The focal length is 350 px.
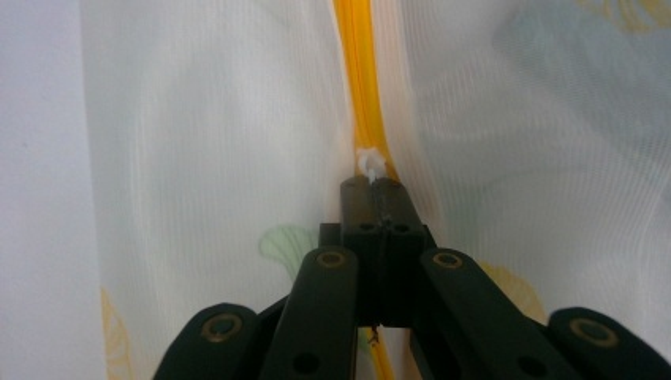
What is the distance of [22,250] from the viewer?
4.32 inches

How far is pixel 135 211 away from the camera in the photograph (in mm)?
120

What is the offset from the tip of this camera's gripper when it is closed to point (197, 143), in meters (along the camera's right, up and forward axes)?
(-0.057, 0.023, 0.008)

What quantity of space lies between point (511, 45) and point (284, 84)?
7.2cm

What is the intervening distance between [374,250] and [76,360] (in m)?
0.111

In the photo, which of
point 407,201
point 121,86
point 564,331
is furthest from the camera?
point 121,86

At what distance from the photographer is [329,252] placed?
0.237ft

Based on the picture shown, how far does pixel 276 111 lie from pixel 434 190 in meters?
0.052

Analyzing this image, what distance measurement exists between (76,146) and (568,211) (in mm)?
153

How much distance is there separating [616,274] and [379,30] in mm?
104

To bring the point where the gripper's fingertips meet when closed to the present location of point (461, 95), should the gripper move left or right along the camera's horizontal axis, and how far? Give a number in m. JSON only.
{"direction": "right", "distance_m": 0.027}

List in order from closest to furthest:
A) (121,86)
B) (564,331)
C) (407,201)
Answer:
1. (564,331)
2. (407,201)
3. (121,86)

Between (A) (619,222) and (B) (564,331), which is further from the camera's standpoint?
(A) (619,222)

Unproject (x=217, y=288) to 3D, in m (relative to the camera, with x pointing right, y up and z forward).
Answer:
(-0.034, -0.029, 0.100)

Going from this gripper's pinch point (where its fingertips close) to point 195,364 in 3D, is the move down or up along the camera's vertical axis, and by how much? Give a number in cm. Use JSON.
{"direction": "down", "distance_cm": 1.9}

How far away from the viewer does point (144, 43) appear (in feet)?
0.369

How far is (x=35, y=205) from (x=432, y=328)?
4.92 inches

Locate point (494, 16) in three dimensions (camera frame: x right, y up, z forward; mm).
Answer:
(46, 50, 99)

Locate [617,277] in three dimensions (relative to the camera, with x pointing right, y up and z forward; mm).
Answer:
(88, -27, 106)

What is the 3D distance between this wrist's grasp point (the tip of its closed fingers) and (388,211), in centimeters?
2.9

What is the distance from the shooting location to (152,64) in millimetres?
113

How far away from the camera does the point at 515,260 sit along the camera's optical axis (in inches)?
3.94

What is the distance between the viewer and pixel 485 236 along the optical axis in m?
0.101

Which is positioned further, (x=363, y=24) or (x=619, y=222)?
(x=619, y=222)

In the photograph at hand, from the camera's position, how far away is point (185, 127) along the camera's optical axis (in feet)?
0.390

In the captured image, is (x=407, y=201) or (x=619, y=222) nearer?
(x=407, y=201)

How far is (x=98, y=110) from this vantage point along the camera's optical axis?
11.3cm
